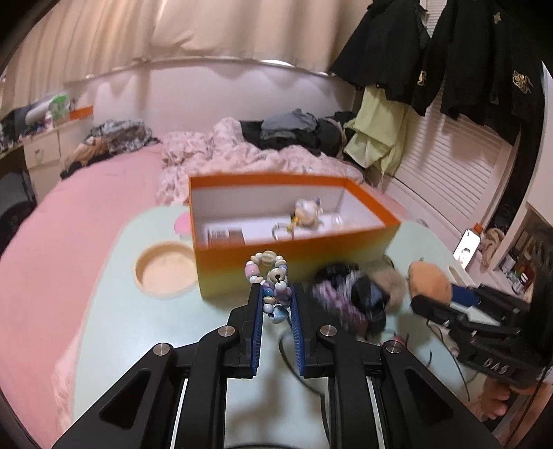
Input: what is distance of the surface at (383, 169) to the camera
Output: The surface at (383, 169) is at a depth of 99.4 centimetres.
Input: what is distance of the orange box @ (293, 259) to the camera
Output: The orange box @ (293, 259) is at a depth of 19.2 centimetres.
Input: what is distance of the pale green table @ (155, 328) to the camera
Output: The pale green table @ (155, 328) is at a depth of 15.6 centimetres.
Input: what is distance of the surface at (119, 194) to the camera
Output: The surface at (119, 194) is at a depth of 65.1 centimetres.
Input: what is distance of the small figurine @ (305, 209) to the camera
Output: The small figurine @ (305, 209) is at a depth of 29.0 centimetres.
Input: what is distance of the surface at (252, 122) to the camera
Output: The surface at (252, 122) is at a depth of 100.2 centimetres.
